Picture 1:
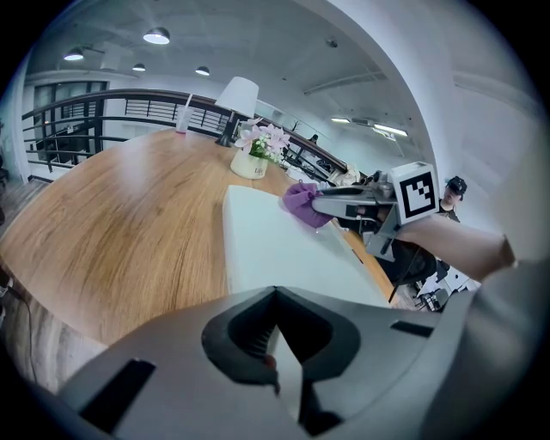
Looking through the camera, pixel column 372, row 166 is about 154.4 inches away.
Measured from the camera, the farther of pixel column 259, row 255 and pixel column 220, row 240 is pixel column 220, row 240.
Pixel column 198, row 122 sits 135.7 inches from the camera.
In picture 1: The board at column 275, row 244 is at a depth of 6.2 inches.
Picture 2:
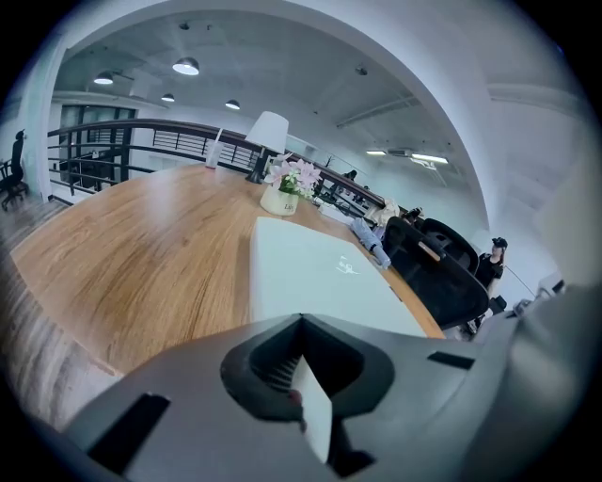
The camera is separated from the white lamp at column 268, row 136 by 23.5 inches.
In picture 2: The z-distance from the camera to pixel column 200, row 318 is 5.1 inches.
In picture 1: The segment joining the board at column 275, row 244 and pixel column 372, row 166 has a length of 221.7 inches.
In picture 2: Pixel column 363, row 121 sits 147.1 inches from the camera.
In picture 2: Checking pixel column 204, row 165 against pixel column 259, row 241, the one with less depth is pixel column 259, row 241.
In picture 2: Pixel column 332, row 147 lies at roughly 198.3 inches from the camera.
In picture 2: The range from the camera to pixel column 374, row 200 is 46.9 inches.
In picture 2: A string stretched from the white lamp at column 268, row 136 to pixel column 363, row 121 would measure 208.8 inches.
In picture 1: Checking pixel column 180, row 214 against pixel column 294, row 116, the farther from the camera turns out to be pixel column 294, row 116.
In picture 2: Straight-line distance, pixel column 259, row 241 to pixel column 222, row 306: 3.8 inches.
